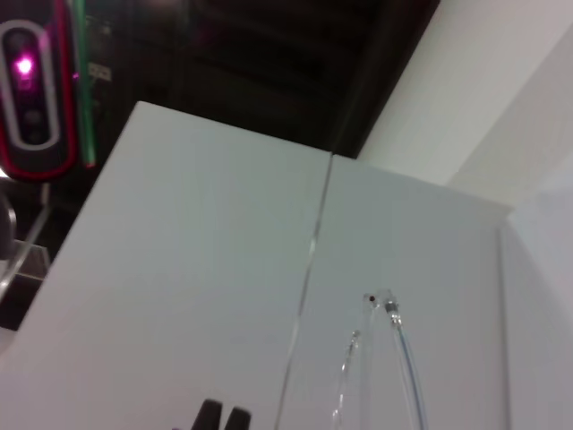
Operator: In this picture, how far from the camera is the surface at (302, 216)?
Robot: Maybe 94.5 centimetres.
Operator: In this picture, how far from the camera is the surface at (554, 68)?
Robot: Maybe 122.7 centimetres.
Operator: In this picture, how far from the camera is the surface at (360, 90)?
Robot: Maybe 274.2 centimetres.
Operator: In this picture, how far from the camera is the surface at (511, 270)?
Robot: Maybe 97.0 centimetres.
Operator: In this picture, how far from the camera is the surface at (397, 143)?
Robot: Maybe 231.2 centimetres.
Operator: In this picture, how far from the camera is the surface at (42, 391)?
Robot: Maybe 69.6 centimetres.
